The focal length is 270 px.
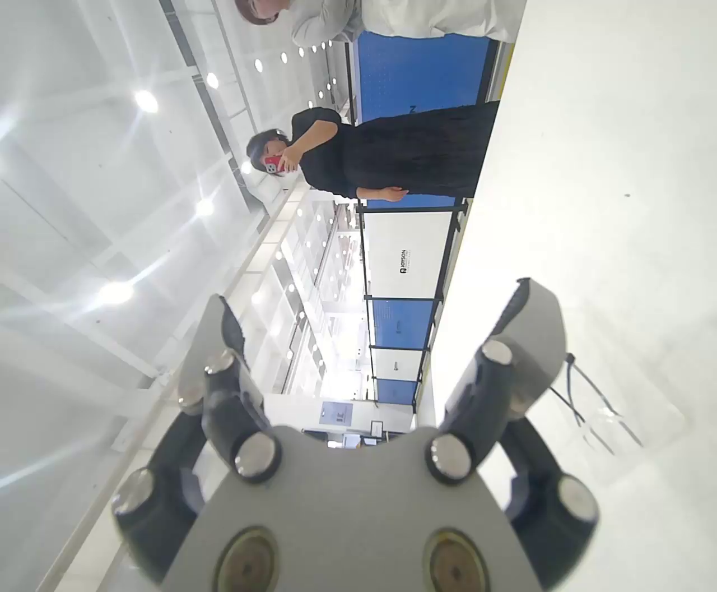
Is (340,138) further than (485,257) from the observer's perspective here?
Yes

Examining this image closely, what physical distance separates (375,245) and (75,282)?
10.245 feet

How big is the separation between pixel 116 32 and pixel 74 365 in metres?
3.42

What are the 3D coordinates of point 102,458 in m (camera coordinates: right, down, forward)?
(-3.042, 2.038, 2.869)

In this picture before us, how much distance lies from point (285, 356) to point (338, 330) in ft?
4.46

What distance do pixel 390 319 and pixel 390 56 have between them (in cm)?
291.4

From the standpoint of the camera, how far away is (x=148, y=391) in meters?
3.32

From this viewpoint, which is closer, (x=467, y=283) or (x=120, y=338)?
(x=467, y=283)

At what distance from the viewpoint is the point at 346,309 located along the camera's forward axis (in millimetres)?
6097

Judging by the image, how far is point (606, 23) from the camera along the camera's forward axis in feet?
0.58

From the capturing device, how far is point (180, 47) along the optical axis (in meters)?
3.18

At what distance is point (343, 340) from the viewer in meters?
6.11

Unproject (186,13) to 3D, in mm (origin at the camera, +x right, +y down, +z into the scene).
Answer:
(-2259, -3445, 3156)

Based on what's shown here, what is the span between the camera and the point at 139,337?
3170 mm

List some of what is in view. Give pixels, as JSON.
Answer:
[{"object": "zip ties", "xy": [589, 380]}]

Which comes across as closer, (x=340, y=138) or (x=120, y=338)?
(x=340, y=138)

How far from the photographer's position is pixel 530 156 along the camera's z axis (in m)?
0.28

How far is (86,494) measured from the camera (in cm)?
274.0
